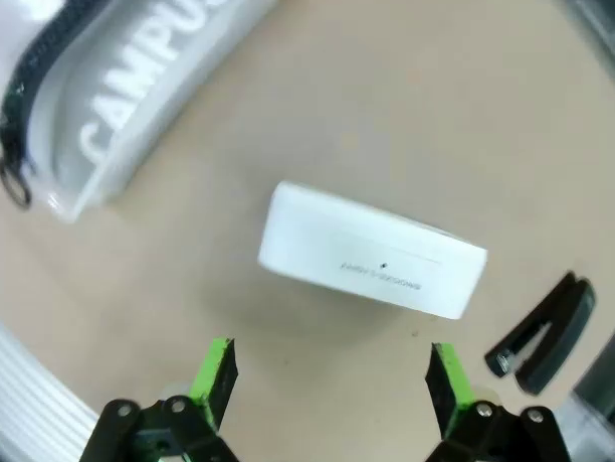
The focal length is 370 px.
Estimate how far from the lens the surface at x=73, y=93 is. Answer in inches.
6.8 inches
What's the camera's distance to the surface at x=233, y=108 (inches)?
10.0 inches
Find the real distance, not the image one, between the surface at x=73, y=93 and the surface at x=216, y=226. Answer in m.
0.138 meters
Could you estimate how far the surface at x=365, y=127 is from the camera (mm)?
250 millimeters
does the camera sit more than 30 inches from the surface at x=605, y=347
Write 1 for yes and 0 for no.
0
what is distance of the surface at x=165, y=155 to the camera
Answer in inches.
10.2 inches
